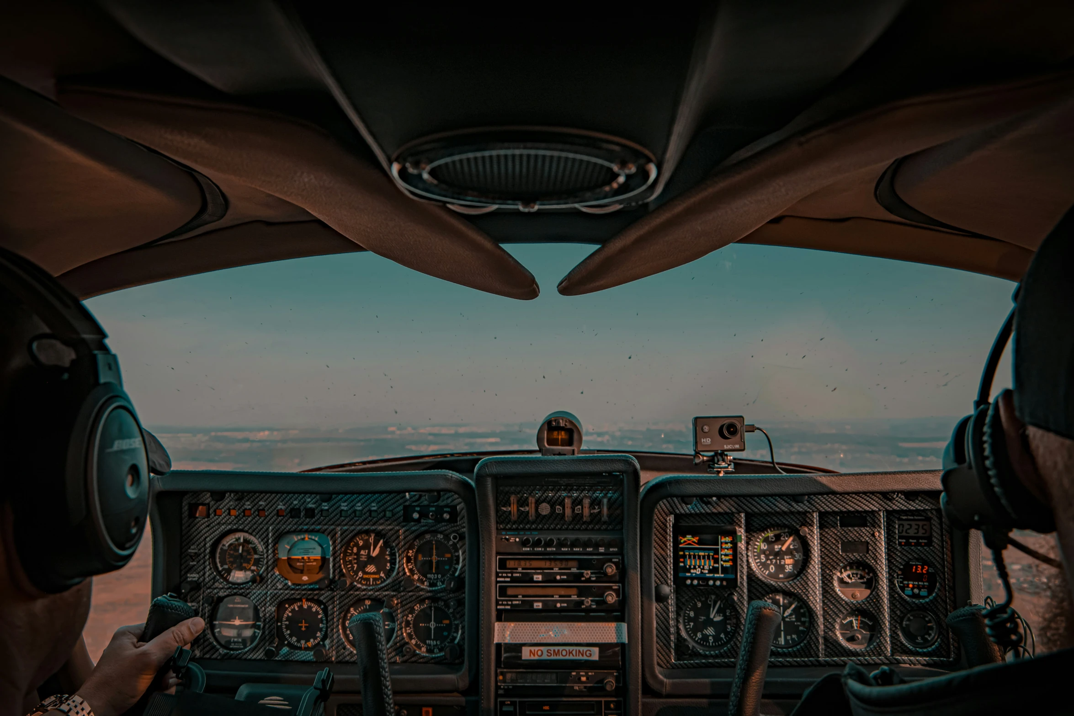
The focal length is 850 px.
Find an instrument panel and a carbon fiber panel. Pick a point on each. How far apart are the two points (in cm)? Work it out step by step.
Instrument panel: pixel (805, 576), depth ≈ 115.2 cm
Carbon fiber panel: pixel (811, 575), depth ≈ 115.2 cm
Difference in the image plane ≈ 0.8 cm
Depth difference = 115.2 - 115.2 = 0.0 cm
Distance = √(difference in the image plane² + depth difference²) = √(0.8² + 0.0²) = 0.8 cm
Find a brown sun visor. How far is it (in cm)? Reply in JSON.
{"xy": [308, 180], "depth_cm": 75.6}
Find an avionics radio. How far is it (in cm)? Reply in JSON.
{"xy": [559, 569], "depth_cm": 111.3}
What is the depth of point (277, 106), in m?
0.70
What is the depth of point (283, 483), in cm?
112.9
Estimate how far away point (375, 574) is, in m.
1.16
